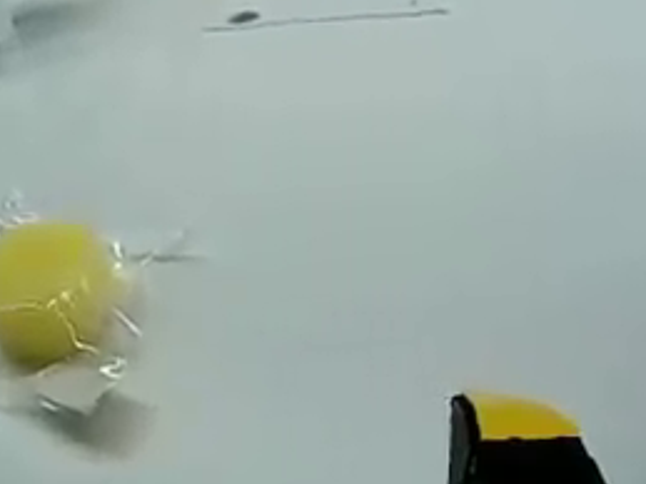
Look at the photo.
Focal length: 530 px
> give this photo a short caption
wrapped item on a pale surface
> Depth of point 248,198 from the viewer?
0.34m
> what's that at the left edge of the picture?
a yellow object in clear plastic
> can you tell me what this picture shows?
a yellow thing in clear wrapping sits on a plain whitish surface, with a black and yellow gripper tip poking in at the bottom right and a thin dark line near the top.
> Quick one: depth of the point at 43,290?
0.23m
